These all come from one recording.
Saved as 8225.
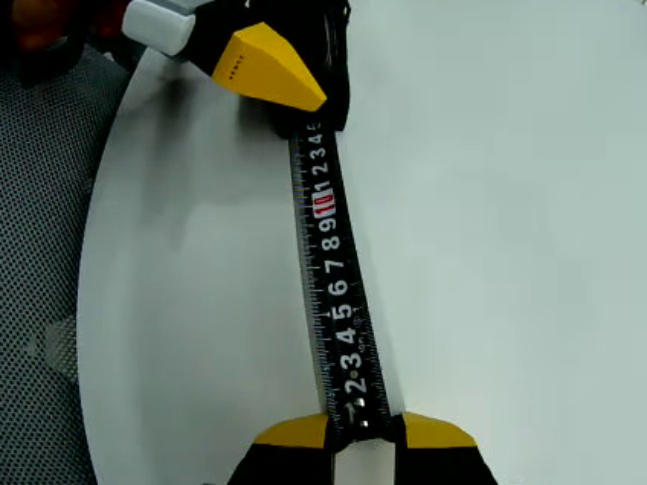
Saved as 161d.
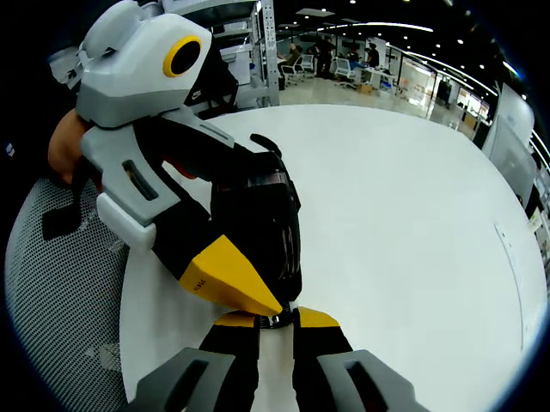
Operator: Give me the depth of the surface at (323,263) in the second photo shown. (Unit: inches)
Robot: 5.8
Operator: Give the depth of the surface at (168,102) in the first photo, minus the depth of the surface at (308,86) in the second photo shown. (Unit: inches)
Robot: -112.1
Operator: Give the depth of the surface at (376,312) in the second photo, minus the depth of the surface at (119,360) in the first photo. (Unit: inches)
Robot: -0.9
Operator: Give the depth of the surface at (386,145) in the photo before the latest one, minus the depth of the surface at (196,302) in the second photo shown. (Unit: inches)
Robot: 1.4
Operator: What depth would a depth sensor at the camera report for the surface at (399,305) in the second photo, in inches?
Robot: 4.6
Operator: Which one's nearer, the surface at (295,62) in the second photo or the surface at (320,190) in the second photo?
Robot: surface at (320,190) in the second photo
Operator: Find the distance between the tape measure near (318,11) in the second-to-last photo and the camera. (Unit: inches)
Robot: 4.7
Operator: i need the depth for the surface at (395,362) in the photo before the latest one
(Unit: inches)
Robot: 5.0
